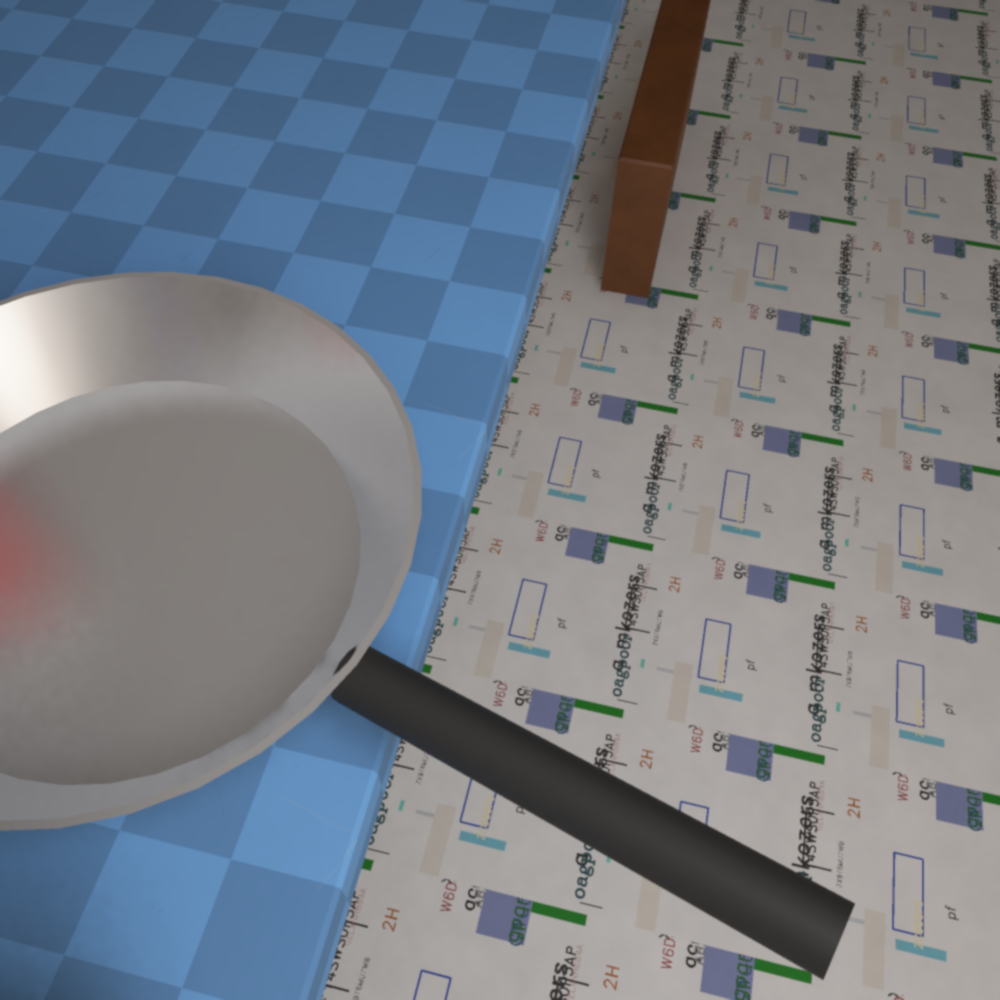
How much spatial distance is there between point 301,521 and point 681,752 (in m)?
0.930

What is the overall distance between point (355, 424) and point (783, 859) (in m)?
0.960

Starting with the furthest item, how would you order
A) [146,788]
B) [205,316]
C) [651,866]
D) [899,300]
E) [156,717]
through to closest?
[899,300] → [205,316] → [156,717] → [146,788] → [651,866]

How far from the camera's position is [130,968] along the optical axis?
32.1cm

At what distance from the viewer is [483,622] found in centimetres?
133.0

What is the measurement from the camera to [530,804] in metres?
0.300

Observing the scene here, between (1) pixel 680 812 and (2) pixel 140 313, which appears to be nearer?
(1) pixel 680 812

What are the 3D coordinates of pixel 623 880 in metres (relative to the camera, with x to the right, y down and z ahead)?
(0.143, 0.440, 1.149)

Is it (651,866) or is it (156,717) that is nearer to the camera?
(651,866)

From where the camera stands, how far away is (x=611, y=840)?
0.941ft

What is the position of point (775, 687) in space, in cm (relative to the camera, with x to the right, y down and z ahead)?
(35.6, 24.3, 128.4)

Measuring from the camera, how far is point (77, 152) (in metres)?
0.547

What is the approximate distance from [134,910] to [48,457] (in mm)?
197

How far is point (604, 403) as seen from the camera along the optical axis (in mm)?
1542

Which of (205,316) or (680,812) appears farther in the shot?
(205,316)

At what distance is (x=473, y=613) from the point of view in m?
1.337

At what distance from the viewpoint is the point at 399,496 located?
382 millimetres

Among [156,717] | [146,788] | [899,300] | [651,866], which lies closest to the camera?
[651,866]

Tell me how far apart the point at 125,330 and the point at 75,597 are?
0.124 metres

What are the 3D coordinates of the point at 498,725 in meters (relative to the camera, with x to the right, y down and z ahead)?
(0.000, 0.071, 0.312)

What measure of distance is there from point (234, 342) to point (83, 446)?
3.11 inches

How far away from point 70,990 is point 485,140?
451mm

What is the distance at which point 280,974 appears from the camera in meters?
0.320
